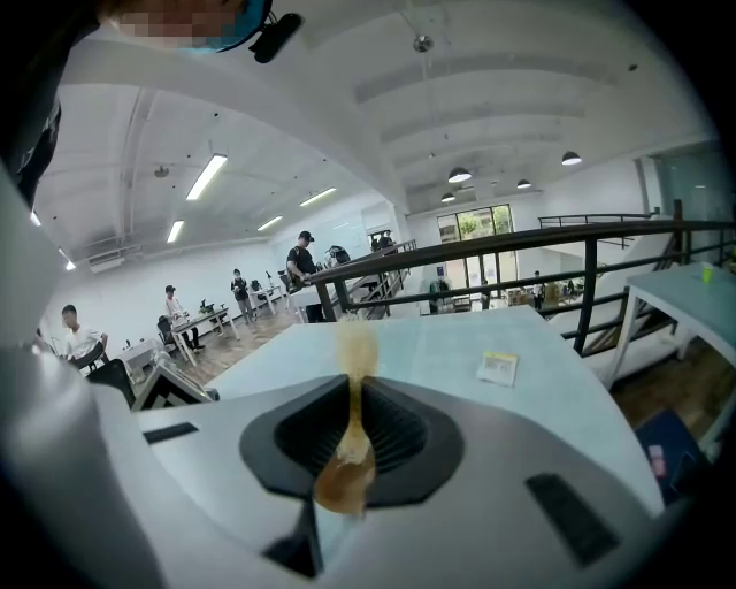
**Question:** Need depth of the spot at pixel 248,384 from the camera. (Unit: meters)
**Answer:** 0.501

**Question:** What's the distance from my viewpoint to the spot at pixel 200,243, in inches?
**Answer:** 158.9

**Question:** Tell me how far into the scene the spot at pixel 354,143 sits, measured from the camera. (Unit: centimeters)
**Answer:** 177.6

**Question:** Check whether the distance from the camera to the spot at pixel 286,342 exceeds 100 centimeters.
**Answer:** No.

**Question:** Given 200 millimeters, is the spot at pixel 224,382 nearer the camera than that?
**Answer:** No.

